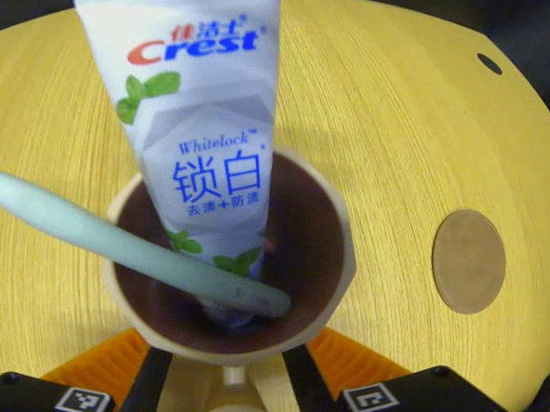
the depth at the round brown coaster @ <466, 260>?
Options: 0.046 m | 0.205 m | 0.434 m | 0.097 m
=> 0.205 m
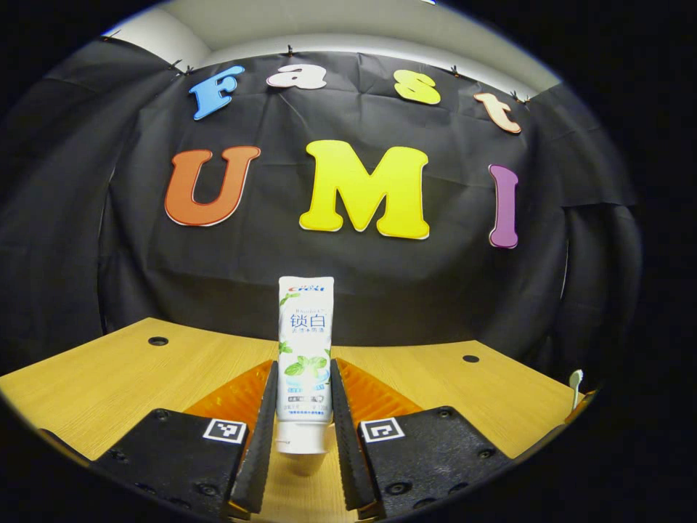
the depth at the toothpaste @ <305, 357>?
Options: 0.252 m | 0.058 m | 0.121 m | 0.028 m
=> 0.121 m
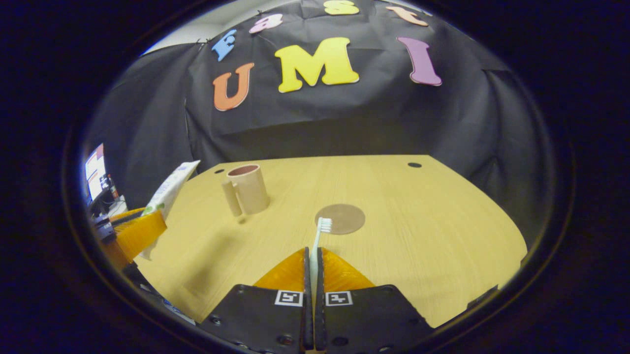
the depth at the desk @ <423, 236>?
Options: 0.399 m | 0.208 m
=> 0.208 m
